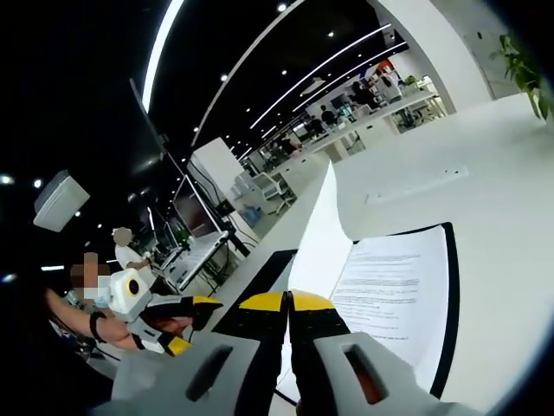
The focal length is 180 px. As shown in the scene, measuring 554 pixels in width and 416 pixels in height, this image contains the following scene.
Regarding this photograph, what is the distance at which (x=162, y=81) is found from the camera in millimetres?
1784

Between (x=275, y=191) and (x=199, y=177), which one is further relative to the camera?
(x=199, y=177)

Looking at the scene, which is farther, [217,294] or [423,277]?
[217,294]

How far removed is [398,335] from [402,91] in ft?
16.110

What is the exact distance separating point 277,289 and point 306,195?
1.878 feet

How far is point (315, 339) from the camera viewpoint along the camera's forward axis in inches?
2.40

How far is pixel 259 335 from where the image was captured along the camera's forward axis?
0.063 metres

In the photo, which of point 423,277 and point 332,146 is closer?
point 423,277

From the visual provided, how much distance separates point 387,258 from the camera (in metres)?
0.252

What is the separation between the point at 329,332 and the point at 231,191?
4544 millimetres

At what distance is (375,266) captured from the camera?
25.5 centimetres

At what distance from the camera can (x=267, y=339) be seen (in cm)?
6.2

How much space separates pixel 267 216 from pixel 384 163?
11.302 ft

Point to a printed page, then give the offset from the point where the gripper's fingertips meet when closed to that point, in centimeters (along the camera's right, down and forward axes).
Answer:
[394, 287], offset (14.6, 4.0, 7.7)

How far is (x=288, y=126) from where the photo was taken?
5374 millimetres

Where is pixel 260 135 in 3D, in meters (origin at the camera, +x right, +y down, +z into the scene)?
(-0.771, -2.529, 5.611)

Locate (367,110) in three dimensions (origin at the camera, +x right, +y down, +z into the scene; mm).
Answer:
(1815, -2232, 3253)

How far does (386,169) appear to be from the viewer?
0.543m
